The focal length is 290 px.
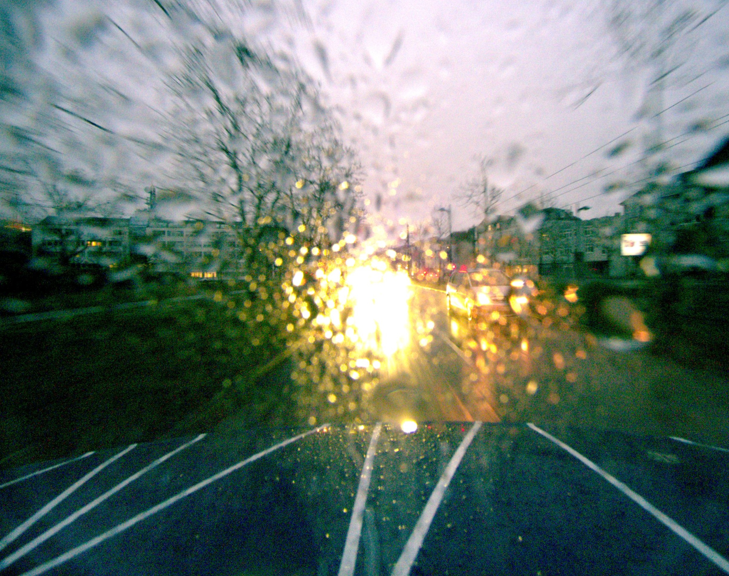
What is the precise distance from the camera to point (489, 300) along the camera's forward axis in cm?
896

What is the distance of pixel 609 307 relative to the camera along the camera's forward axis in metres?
10.6

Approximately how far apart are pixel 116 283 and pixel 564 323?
45035 millimetres

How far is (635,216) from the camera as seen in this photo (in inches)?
1877

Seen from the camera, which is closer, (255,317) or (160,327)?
(160,327)

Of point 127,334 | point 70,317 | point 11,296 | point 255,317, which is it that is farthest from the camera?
point 11,296

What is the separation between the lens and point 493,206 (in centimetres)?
1556

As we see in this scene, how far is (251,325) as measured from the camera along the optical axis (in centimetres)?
936

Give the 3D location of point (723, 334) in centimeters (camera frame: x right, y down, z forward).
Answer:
(790, 103, 608)

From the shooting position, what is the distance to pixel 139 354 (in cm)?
622

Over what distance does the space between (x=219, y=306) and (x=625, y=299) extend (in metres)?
19.2

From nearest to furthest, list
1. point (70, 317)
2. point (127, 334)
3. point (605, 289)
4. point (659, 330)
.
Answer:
1. point (659, 330)
2. point (127, 334)
3. point (70, 317)
4. point (605, 289)

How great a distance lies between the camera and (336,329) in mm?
9106

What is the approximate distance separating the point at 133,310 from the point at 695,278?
44067 millimetres

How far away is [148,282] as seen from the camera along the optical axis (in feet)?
149

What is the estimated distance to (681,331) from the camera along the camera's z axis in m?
6.32

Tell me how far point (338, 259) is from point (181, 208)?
134 feet

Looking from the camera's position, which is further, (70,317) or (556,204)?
(556,204)

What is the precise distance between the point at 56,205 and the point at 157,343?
39217 millimetres

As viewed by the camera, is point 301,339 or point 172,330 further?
point 172,330

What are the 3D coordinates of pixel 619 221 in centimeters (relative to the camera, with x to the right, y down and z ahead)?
(4542, -1184, 4937)

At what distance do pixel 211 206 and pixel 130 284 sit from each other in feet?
130

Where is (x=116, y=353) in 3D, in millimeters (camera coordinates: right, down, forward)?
(-5030, 1313, 6387)
